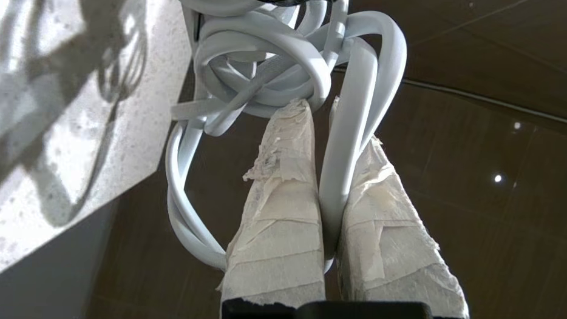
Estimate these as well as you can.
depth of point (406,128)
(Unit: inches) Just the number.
38.2
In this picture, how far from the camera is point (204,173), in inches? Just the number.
37.2
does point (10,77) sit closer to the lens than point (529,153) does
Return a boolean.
True
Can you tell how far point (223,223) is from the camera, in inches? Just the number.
38.1
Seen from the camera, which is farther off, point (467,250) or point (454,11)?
point (467,250)
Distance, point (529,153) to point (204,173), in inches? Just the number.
32.8
